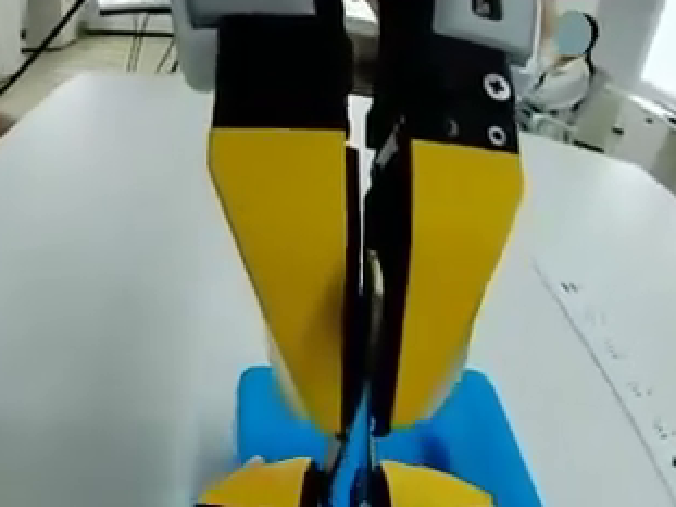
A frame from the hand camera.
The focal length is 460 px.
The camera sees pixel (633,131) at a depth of 2.741 metres.
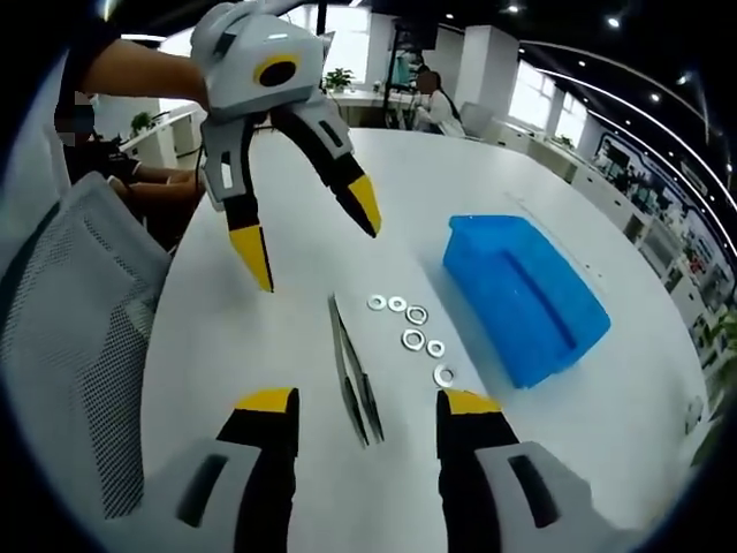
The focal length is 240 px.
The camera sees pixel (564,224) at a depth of 0.387 metres.
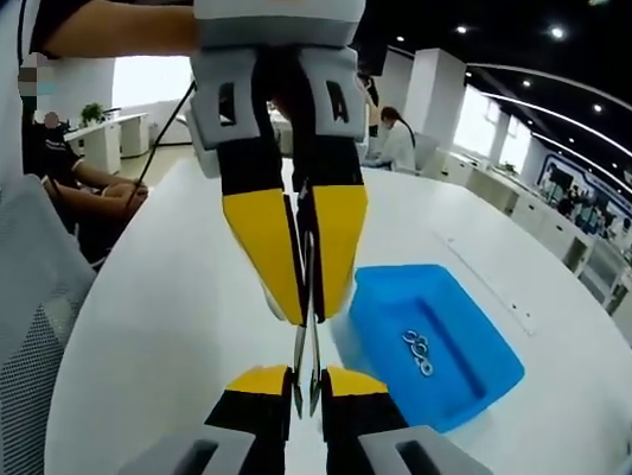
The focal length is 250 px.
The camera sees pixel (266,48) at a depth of 0.096 metres.
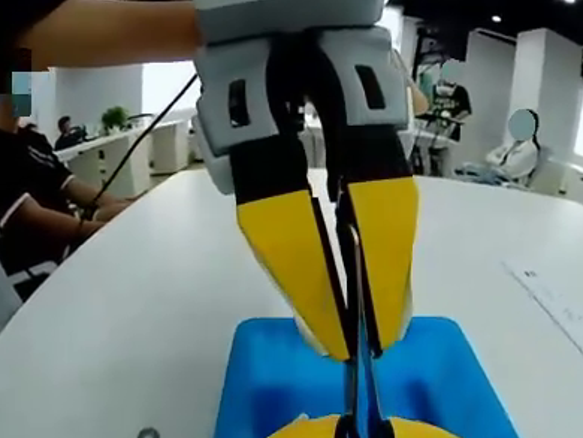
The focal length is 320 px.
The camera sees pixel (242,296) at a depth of 0.271 metres.
